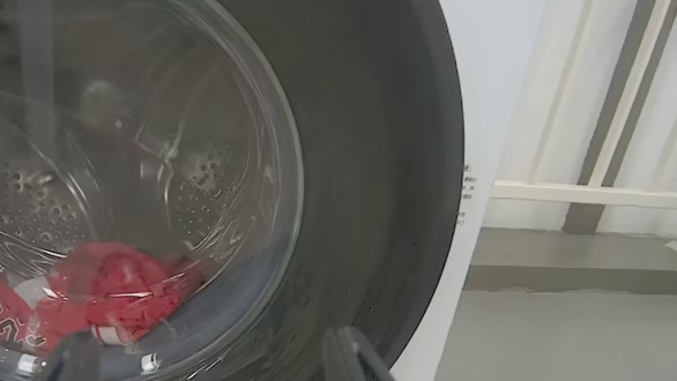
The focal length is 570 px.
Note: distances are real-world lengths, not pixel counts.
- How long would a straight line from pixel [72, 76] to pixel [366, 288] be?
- 0.25 metres
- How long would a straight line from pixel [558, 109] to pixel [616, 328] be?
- 0.55 metres
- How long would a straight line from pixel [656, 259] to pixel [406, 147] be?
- 1.64 metres
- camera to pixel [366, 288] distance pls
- 0.39 metres
